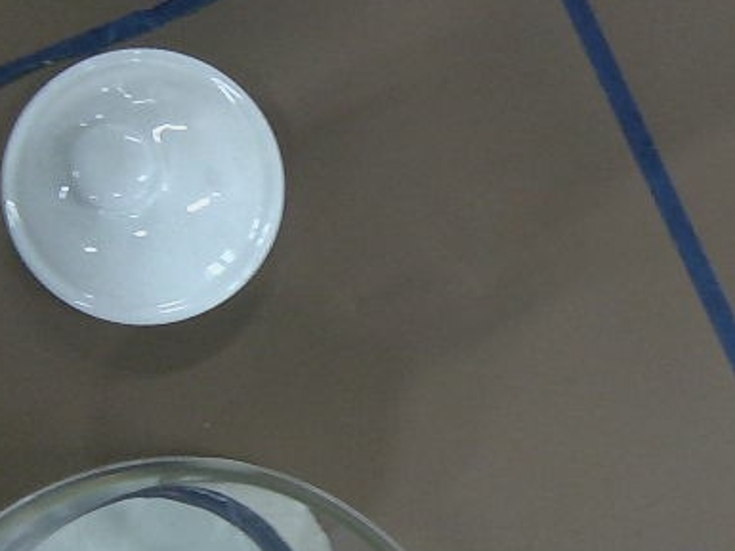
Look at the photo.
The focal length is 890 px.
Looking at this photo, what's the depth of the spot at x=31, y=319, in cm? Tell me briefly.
Around 36.0 centimeters.
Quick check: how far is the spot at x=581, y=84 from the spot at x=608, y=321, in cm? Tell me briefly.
Straight line: 9.8 centimeters.
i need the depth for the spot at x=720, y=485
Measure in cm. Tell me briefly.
Estimated at 34.3 centimeters.
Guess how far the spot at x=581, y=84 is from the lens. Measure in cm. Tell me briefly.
About 36.0 centimeters from the camera.
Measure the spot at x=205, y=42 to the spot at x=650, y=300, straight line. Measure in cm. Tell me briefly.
Around 20.8 centimeters.
